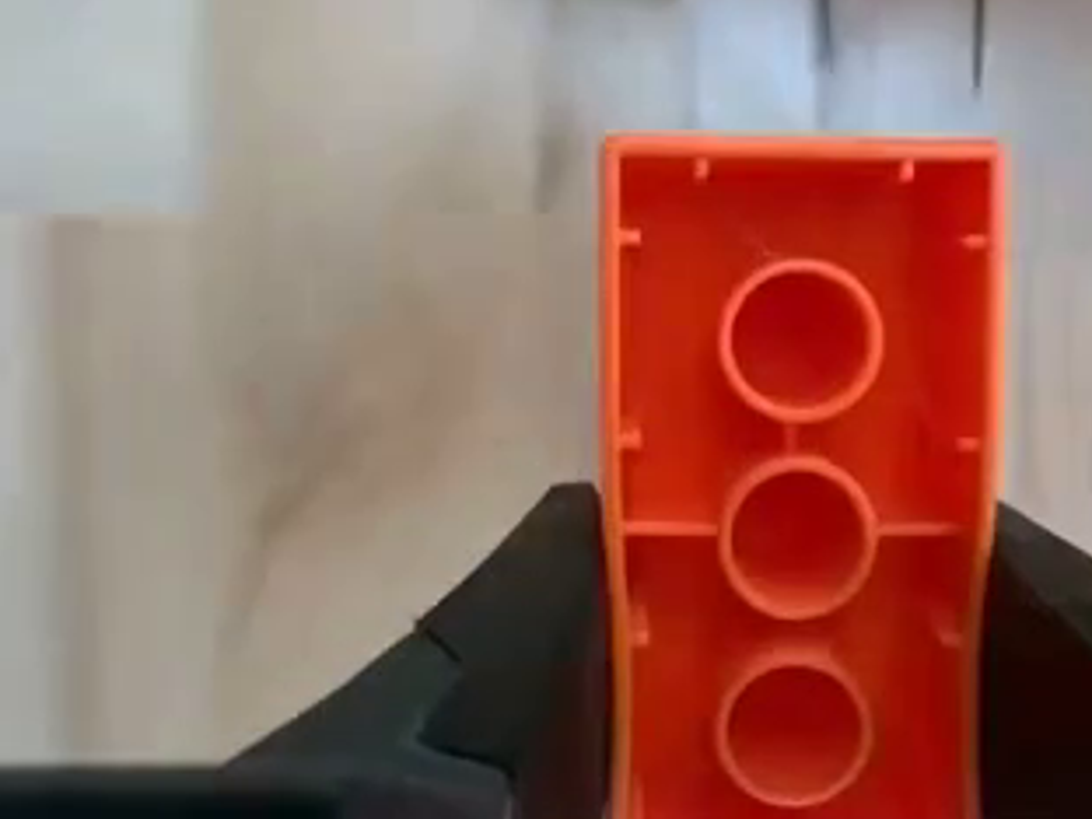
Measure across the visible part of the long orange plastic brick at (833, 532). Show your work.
Actual size ≈ 3.0 cm
Opposite edges: (610, 532), (988, 532)
Size in pixels = 988 − 610 = 378 px
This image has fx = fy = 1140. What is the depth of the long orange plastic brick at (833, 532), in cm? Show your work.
Depth = focal length × actual size ÷ size in pixels = 1140 × 3.0 ÷ 378 = 9.0 cm
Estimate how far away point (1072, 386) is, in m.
0.156
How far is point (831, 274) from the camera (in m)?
0.090
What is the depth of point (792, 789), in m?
0.091
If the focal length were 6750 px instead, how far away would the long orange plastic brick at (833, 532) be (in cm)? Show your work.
Depth = focal length × actual size ÷ size in pixels = 6750 × 3.0 ÷ 378 = 53.6 cm
